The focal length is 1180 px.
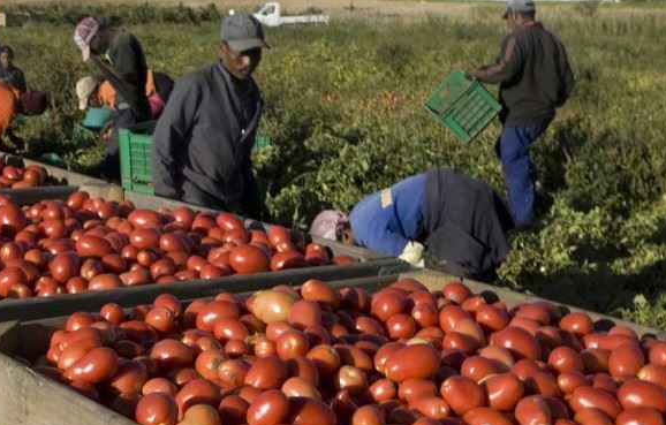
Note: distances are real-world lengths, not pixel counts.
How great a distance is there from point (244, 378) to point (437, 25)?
2644 cm

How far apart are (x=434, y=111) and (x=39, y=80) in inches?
338

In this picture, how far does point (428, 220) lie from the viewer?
5.40 metres

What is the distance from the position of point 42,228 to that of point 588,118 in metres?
7.81

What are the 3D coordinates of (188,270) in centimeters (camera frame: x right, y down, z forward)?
(-50, 20, 404)

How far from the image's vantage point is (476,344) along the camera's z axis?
10.4 ft

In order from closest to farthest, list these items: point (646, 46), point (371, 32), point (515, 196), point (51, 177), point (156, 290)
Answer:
point (156, 290) → point (51, 177) → point (515, 196) → point (646, 46) → point (371, 32)

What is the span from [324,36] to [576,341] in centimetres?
2605

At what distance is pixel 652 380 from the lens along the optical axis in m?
2.92

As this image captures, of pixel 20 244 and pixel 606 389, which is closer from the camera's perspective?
pixel 606 389

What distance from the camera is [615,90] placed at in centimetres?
1606

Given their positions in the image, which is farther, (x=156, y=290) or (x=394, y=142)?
(x=394, y=142)

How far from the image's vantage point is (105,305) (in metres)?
3.41

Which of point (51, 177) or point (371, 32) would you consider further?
point (371, 32)

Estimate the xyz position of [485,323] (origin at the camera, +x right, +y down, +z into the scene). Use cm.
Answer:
(43, 31, 334)

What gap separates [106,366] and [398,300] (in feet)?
3.26

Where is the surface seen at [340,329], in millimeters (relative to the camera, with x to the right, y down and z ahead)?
(20, 319, 3190)

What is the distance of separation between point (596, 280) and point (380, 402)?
15.1 feet

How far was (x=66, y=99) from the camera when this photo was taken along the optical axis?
1516 centimetres

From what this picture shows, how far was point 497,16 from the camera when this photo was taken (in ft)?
140

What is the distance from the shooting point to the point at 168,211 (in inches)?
199

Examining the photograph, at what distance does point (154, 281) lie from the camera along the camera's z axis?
3.95m

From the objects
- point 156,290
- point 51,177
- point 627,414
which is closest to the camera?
point 627,414
